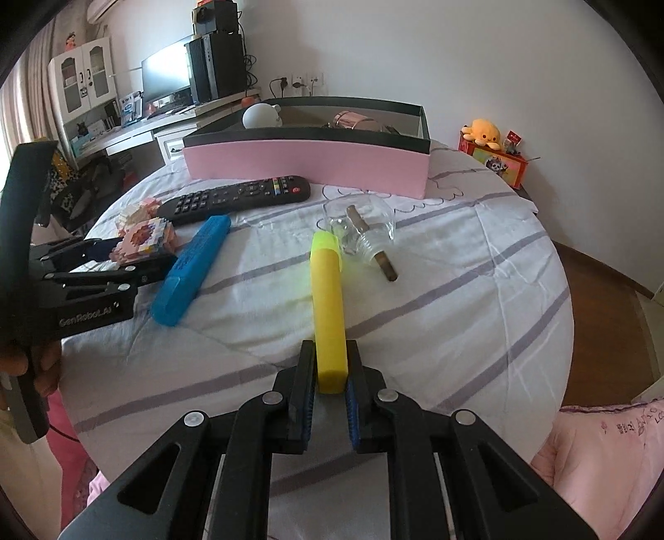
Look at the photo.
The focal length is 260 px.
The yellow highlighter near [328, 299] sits 0.11 m from the camera.
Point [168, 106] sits 1.09 m from the camera.
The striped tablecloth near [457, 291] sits 0.14 m from the camera.
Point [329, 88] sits 1.02 m from the camera.
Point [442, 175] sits 0.25 m from the camera.
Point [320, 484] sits 0.08 m from the camera.
